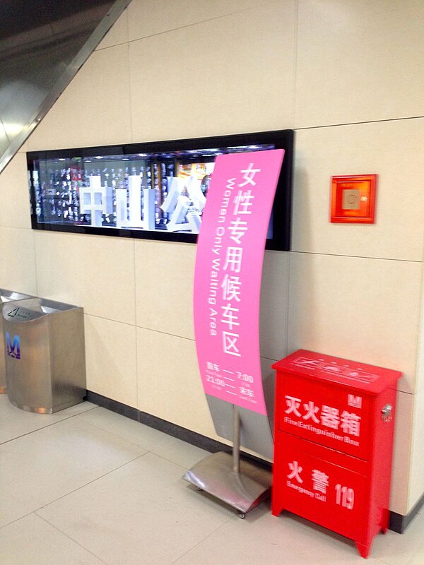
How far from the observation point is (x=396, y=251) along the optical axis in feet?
6.79

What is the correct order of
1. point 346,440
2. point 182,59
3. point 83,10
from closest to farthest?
point 346,440 → point 182,59 → point 83,10

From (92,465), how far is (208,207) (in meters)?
1.56

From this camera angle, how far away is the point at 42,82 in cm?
355

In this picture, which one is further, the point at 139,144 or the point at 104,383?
the point at 104,383

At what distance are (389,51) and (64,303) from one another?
262 cm

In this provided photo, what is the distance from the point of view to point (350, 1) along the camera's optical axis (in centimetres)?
205

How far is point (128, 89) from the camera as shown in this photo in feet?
9.77

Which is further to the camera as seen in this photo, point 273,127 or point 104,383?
point 104,383

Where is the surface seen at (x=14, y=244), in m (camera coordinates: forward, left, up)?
(3.96, 1.56, 0.30)

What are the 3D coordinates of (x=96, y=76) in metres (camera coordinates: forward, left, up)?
(3.15, 0.73, 1.29)

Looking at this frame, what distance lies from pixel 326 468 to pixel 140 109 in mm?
2172

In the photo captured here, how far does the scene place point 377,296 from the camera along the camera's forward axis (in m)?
2.15

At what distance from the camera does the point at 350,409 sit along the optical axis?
201 centimetres

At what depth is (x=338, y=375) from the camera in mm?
2086

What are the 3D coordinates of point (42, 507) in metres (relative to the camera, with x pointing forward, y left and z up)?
(2.39, 0.80, -1.07)

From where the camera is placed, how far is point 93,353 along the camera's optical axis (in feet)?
11.4

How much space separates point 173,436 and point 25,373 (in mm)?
1122

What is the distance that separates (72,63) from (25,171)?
89 centimetres

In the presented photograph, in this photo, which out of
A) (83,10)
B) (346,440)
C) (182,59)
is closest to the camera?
(346,440)

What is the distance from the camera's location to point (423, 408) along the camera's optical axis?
2.22 metres

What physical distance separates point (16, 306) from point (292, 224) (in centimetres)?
217

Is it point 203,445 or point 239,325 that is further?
point 203,445
